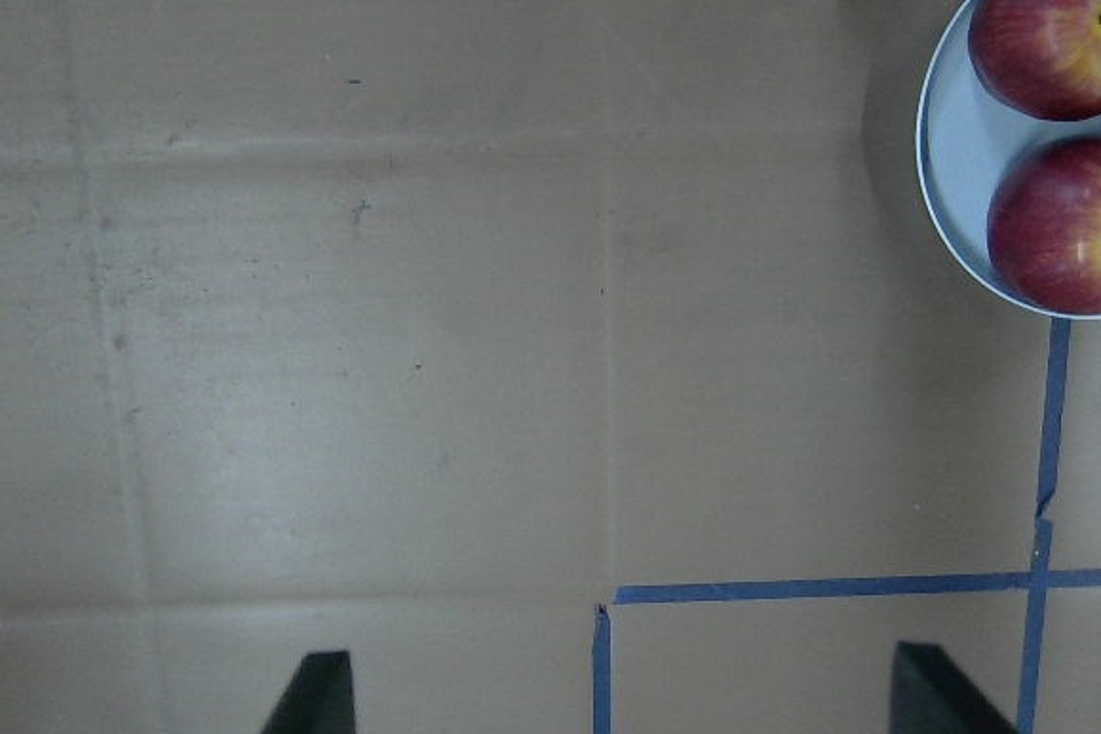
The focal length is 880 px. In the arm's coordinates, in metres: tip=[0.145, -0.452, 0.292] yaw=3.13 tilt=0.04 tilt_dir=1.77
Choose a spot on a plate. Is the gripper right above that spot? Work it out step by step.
Plate: at (938, 139)
Spot straight below the gripper: (573, 391)
Gap right in the image ≈ 0.179 m
Gap up in the image ≈ 0.122 m
Image right, in the arm's axes = (cos(yaw), sin(yaw)) = (cos(3.13), sin(3.13)) = (-1.000, 0.012)
Image up, in the arm's axes = (-sin(yaw), cos(yaw)) = (-0.012, -1.000)
Move = gap right × image right + gap up × image up = 0.179 × (-1.000, 0.012) + 0.122 × (-0.012, -1.000) = (-0.180, -0.120) m
New position = tip + move = (0.145, -0.452) + (-0.180, -0.120) = (-0.035, -0.572) m
Distance to move = √((-0.180)² + (-0.120)²) = 0.216 m
Lined up (within 0.02 m)? 0.216 ≥ 0.02, so no
